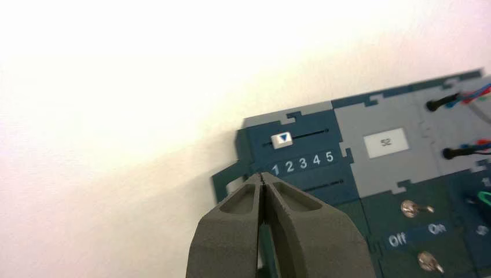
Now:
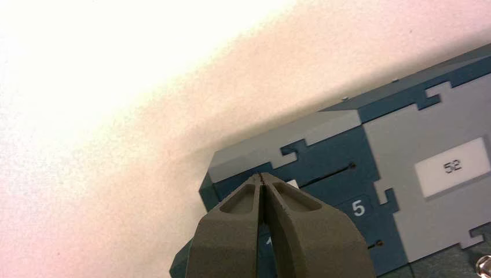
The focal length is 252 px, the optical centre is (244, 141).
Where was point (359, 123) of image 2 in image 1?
[331, 107]
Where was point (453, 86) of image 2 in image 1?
[384, 96]
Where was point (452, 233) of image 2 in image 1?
[386, 183]
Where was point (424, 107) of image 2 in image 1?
[368, 105]
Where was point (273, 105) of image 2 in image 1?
[280, 110]
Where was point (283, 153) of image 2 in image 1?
[287, 117]
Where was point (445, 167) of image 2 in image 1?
[381, 142]
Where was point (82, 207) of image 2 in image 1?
[138, 158]
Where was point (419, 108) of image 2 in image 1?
[365, 105]
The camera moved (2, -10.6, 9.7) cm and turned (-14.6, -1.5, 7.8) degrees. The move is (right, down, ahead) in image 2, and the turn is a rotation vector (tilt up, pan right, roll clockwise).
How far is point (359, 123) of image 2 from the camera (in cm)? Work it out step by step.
Match in image 1: (331, 107)
Lens distortion: small
Corrected for the turn = (331, 107) rotated by (14.6, 1.5, -7.8) degrees = (335, 24)
Parallax in y = 24 − 123 = -99 px
Pixels from centre = 24 − 141 = -117 px
Depth = (focal length × move down − pixels from centre × move ahead) ÷ parallax = (252 × (-10.6) − (-117) × 9.7) ÷ (-99) = (-2671.2 − (-1134.9)) ÷ (-99) = -1536.3 ÷ (-99) = 15.5 cm
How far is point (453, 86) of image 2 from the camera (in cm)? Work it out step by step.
Match in image 1: (384, 96)
Lens distortion: small
Corrected for the turn = (384, 96) rotated by (14.6, 1.5, -7.8) degrees = (394, 2)
Parallax in y = 2 − 86 = -84 px
Pixels from centre = 2 − 141 = -139 px
Depth = (focal length × move down − pixels from centre × move ahead) ÷ parallax = (252 × (-10.6) − (-139) × 9.7) ÷ (-84) = (-2671.2 − (-1348.3)) ÷ (-84) = -1322.9 ÷ (-84) = 15.7 cm
